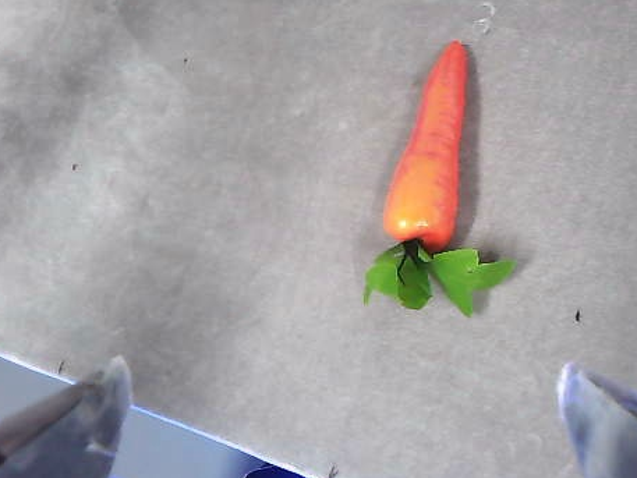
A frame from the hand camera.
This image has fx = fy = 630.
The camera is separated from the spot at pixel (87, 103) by 52 cm.
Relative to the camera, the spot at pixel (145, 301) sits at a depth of 44 cm.
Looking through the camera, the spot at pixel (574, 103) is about 36 cm away.
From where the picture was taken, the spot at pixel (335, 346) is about 38 cm away.
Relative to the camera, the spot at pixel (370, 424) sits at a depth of 35 cm.
